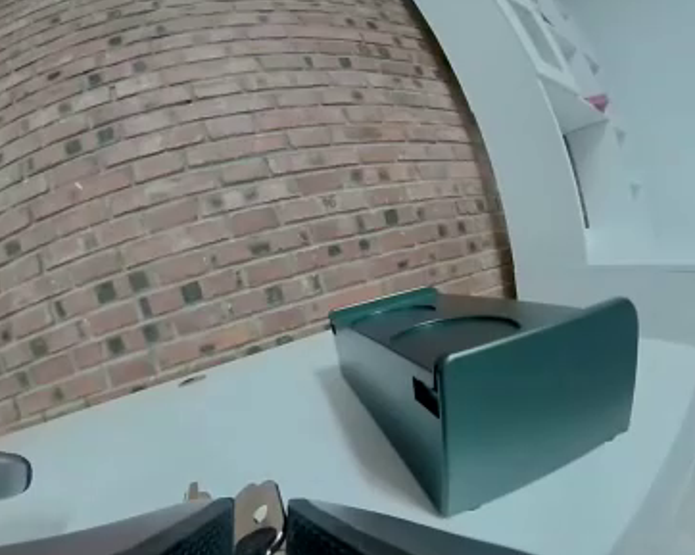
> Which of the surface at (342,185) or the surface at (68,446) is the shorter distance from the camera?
The surface at (68,446).
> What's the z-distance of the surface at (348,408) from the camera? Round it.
About 26 cm from the camera.
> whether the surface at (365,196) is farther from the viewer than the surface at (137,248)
yes
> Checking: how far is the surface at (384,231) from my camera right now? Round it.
Roughly 80 cm from the viewpoint.
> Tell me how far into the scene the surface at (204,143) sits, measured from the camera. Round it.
It's about 61 cm away.
